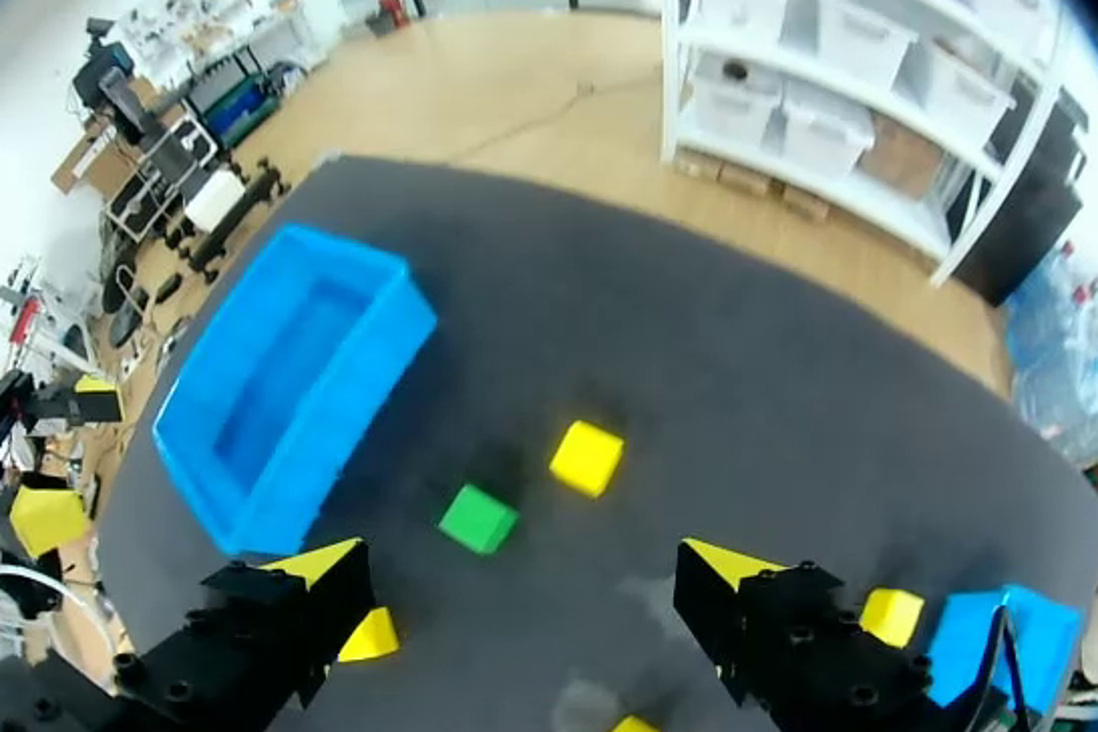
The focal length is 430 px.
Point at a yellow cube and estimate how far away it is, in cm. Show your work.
Position in the image: (586, 461)
Edge pixels: (572, 485), (601, 432)
Apparent span = sqrt((601 - 572)^2 + (485 - 432)^2) = 60 px
Real span: about 3.3 cm
Depth = focal length * real span / apparent span = 430 * 3.3 / 60 = 23.6 cm
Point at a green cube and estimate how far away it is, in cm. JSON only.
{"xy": [477, 521], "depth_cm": 22.8}
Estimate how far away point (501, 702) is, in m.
0.21
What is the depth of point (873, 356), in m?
0.24
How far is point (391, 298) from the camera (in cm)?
25.2
